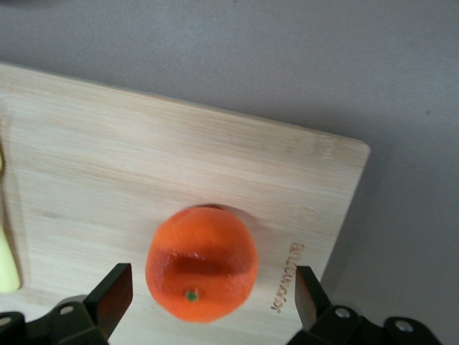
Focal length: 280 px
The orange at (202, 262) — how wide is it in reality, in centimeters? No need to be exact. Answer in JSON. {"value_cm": 7}
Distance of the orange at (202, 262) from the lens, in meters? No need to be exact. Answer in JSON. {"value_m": 0.16}
